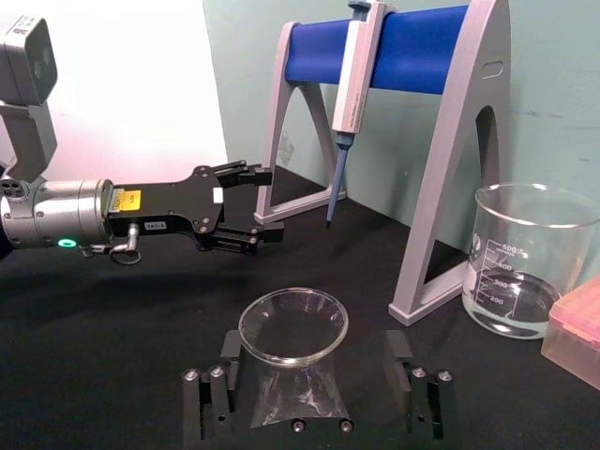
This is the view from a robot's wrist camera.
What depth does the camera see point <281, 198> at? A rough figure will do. 0.65 metres.
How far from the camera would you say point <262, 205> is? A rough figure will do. 0.55 metres.
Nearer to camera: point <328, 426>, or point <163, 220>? Point <328, 426>.
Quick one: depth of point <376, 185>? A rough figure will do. 0.57 metres.
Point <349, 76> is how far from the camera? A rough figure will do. 0.35 metres.
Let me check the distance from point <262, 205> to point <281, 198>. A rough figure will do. 0.11 metres.
